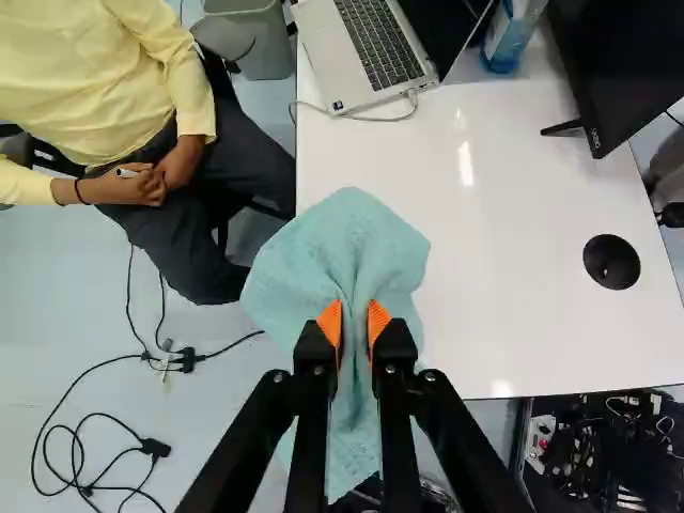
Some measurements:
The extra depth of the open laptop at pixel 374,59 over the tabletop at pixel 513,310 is 12.1 centimeters.
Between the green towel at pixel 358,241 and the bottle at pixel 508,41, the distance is 51.9 centimeters.
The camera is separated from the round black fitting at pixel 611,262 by 38.9 centimeters.
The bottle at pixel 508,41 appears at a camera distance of 43.6 centimeters.
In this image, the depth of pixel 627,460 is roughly 78.3 centimeters.
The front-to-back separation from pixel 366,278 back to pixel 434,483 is 79.8 centimeters.
